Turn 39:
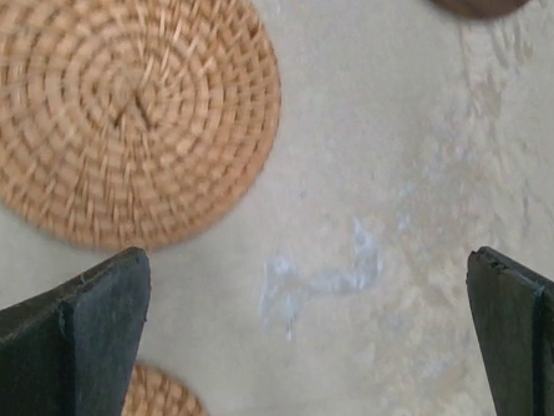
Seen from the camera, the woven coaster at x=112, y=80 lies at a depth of 16.4 cm.
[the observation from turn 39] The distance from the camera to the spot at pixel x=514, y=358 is 11.3 cm.
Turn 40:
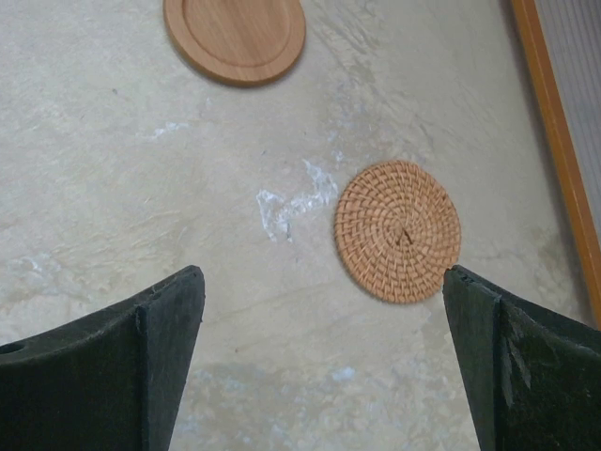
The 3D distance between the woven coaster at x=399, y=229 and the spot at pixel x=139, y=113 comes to 18.0 cm.
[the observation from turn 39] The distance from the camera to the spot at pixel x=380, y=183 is 21.9 cm.
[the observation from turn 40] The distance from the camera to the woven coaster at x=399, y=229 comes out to 27.9 cm.
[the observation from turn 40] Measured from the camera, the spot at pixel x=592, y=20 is 36.8 cm away.
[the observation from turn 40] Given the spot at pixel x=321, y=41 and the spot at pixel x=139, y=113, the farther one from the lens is the spot at pixel x=321, y=41.
